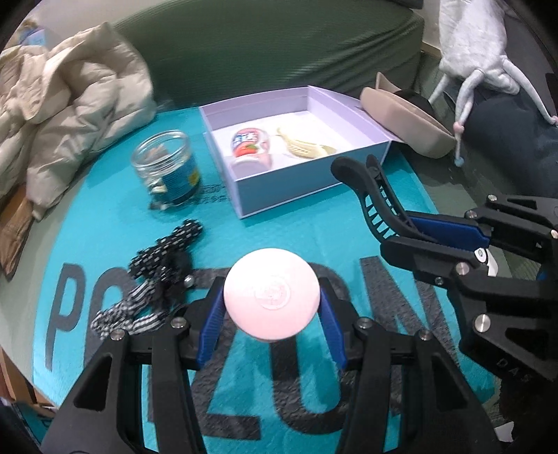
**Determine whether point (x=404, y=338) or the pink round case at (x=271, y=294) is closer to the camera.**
In the comparison between point (x=404, y=338) and the pink round case at (x=271, y=294), the closer to the camera is point (x=404, y=338).

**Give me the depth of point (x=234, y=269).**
Measured from the camera, point (x=234, y=269) is 10.8 cm away.

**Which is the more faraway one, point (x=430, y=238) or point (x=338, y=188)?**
Ranking point (x=430, y=238) and point (x=338, y=188) by depth, the farther comes out as point (x=338, y=188).

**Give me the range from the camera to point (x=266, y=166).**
Point (x=266, y=166) appears at a camera distance of 24.1 cm.

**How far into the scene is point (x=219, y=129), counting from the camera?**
Point (x=219, y=129) appears at a camera distance of 36.4 cm.

